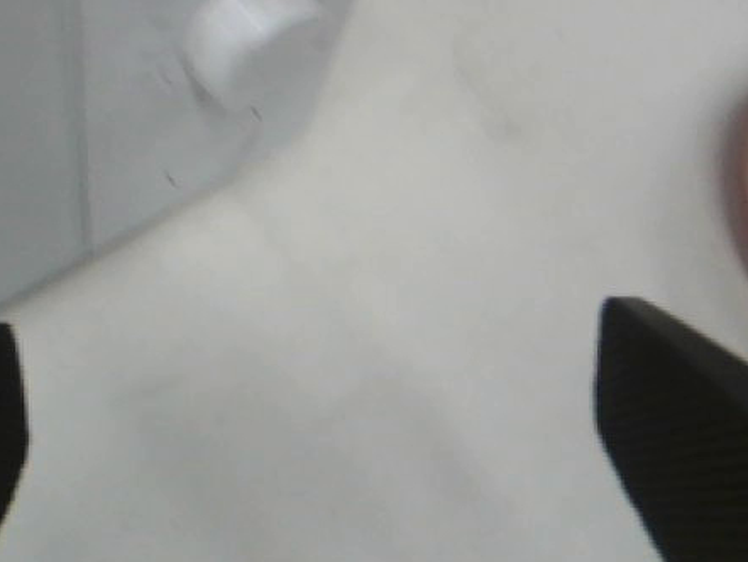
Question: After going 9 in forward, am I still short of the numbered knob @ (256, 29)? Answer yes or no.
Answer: No

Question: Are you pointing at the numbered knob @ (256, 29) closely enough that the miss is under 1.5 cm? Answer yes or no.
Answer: No

